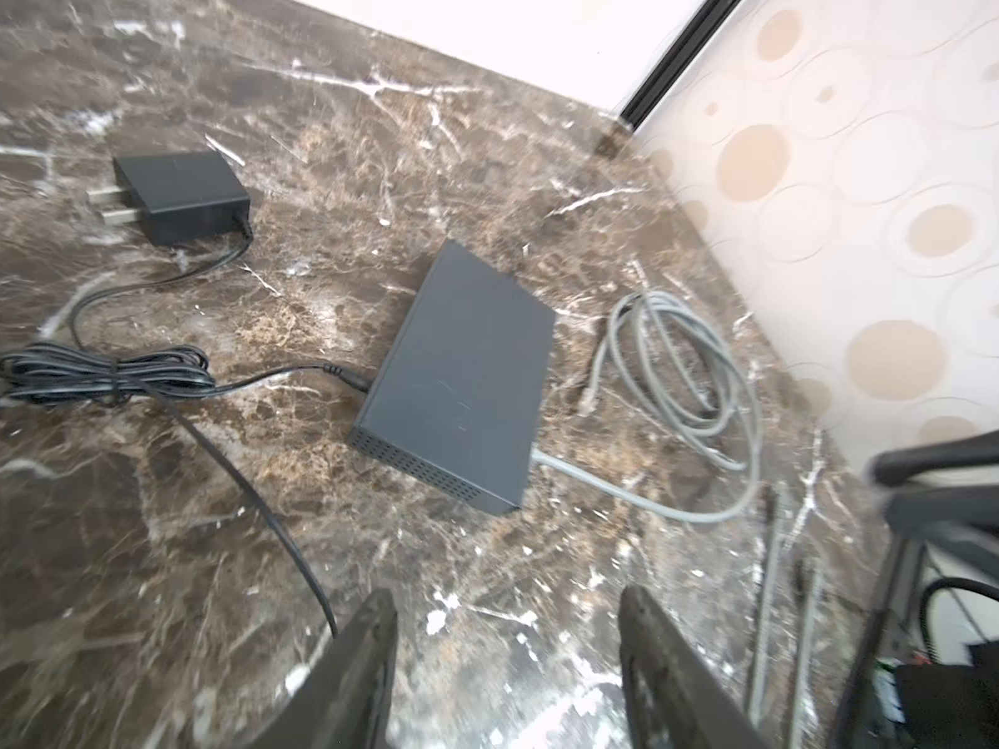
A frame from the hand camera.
left or right to line up w/ the plug at x=181, y=193?
1) left
2) right
1
Relative to my gripper, is the grey box at x=447, y=417 on the left or the right?
1) right
2) left
2
what depth is the grey box at x=447, y=417 at
1) 240 mm
2) 340 mm
1
What's the vertical misalignment between the gripper heading and the plug at x=181, y=193, seen in the wrist cam?
1) 68 mm down
2) 68 mm up
2
